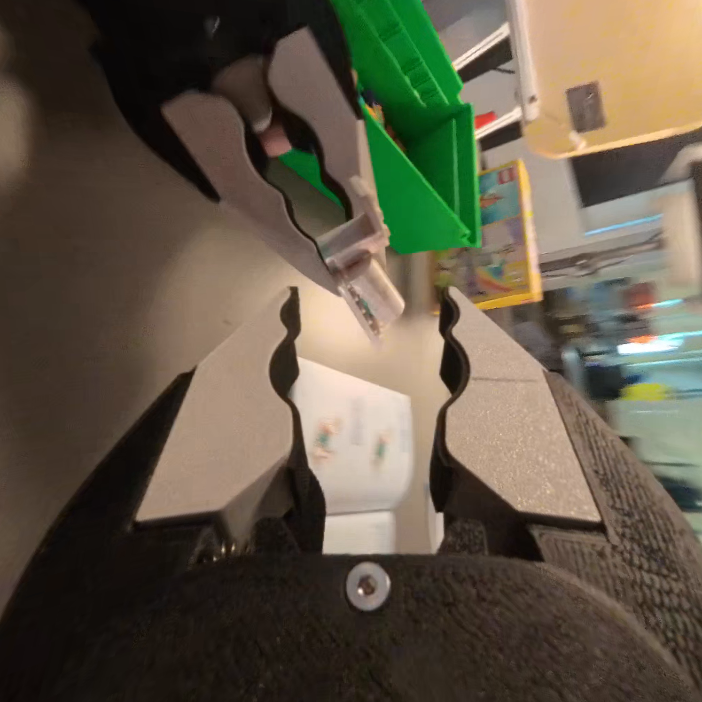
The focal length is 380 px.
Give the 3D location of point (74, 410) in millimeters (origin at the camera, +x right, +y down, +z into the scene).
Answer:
(-135, 28, 197)

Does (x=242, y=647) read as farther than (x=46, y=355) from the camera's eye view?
No

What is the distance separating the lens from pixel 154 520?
2.61 inches

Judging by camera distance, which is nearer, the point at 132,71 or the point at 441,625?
the point at 441,625

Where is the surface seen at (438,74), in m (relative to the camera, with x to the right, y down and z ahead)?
(0.106, -0.334, 0.424)

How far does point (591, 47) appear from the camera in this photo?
18.55 inches

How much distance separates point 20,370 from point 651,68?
2.339 feet

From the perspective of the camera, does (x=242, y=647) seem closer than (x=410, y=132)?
Yes

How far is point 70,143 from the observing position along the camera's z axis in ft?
0.663

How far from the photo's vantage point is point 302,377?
306 mm

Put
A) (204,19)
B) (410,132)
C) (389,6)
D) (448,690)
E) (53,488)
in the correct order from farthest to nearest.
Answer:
(410,132), (389,6), (53,488), (204,19), (448,690)

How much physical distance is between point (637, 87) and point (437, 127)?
0.265 m

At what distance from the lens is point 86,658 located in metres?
0.049

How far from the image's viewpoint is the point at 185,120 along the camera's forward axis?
147mm

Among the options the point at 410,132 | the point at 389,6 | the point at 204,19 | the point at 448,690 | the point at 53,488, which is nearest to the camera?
the point at 448,690

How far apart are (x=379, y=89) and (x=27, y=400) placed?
0.473 m

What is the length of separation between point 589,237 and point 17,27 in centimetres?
574.4

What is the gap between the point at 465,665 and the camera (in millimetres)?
46

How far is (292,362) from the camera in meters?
0.113

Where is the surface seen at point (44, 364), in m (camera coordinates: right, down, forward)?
(-0.144, 0.005, 0.189)

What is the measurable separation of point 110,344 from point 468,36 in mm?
3076

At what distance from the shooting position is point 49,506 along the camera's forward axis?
18.8cm
